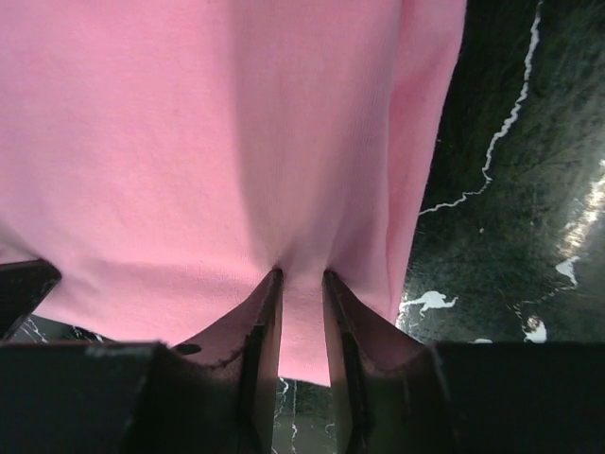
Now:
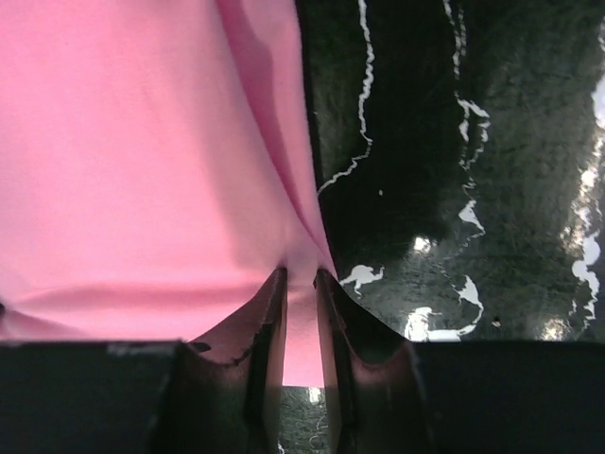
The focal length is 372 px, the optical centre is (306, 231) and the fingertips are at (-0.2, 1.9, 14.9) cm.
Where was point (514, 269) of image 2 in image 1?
[595, 324]
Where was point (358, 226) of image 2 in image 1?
[445, 256]
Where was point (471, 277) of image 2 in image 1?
[545, 323]
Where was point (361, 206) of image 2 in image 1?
[455, 238]
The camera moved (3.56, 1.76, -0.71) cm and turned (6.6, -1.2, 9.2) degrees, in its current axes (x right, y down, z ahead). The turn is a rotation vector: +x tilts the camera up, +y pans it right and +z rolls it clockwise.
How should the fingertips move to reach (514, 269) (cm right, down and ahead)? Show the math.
In image 1: (595, 324)
Lens distortion: small
Without the rotation = (595, 324) rotated by (-6.6, 1.2, -9.2) degrees = (632, 322)
Parallax in x = 632 - 514 = 118 px
Pixels from centre = 632 - 306 = 326 px
Depth = (focal length * move right - pixels from centre * move ahead) / parallax = (372 * 3.56 - 326 * (-0.71)) / 118 = (1324.32 - (-231.46)) / 118 = 1555.78 / 118 = 13.2 cm
Right of the camera = (x - centre x) * depth / focal length = (514 - 306) * 13.2 / 372 = 7.4 cm
Down from the camera = (y - centre y) * depth / focal length = (269 - 231) * 13.2 / 372 = 1.3 cm
From the fingertips = (right, down, depth) - fingertips = (7.4, 1.3, 13.2) - (-0.2, 1.9, 14.9) = (7.6, -0.6, -1.7) cm
Between the fingers? no
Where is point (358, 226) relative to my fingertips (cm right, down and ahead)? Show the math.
In image 1: (445, 256)
Lens distortion: small
Without the rotation = (445, 256) rotated by (-6.6, 1.2, -9.2) degrees = (461, 276)
Parallax in x = 461 - 358 = 103 px
Pixels from centre = 461 - 306 = 155 px
Depth = (focal length * move right - pixels from centre * move ahead) / parallax = (372 * 3.56 - 155 * (-0.71)) / 103 = (1324.32 - (-110.05)) / 103 = 1434.37 / 103 = 13.9 cm
Right of the camera = (x - centre x) * depth / focal length = (358 - 306) * 13.9 / 372 = 1.9 cm
Down from the camera = (y - centre y) * depth / focal length = (226 - 231) * 13.9 / 372 = -0.2 cm
From the fingertips = (right, down, depth) - fingertips = (1.9, -0.2, 13.9) - (-0.2, 1.9, 14.9) = (2.1, -2.1, -1.0) cm
Between the fingers? no
